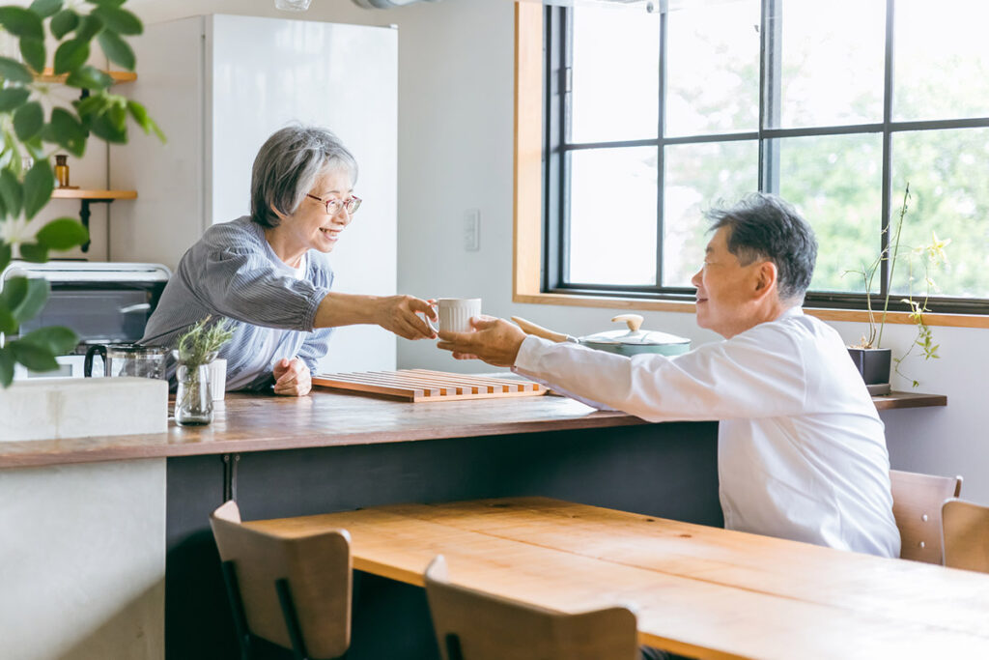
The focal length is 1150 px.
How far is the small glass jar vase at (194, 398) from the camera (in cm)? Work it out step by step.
Endpoints: (194, 365), (194, 425)
True span ≈ 11.0 cm
Span in pixels = 425 − 365 = 60 px
Distance from the camera = focal length × true span ÷ span in pixels = 1150 × 11.0 ÷ 60 = 210.8 cm
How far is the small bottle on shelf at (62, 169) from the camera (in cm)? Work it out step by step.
Endpoints: (60, 154), (63, 188)
True span ≈ 14.7 cm
Span in pixels = √((63 − 60)² + (188 − 154)²) = 34 px
Distance from the camera = focal length × true span ÷ span in pixels = 1150 × 14.7 ÷ 34 = 497.2 cm
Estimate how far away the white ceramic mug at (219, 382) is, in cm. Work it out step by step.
Endpoints: (218, 358), (218, 401)
True span ≈ 9.8 cm
Span in pixels = 401 − 358 = 43 px
Distance from the camera = focal length × true span ÷ span in pixels = 1150 × 9.8 ÷ 43 = 262.1 cm
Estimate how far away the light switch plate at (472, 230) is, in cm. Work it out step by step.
Endpoints: (472, 208), (471, 252)
True span ≈ 18.4 cm
Span in pixels = √((472 − 471)² + (252 − 208)²) = 44 px
Distance from the camera = focal length × true span ÷ span in pixels = 1150 × 18.4 ÷ 44 = 480.9 cm
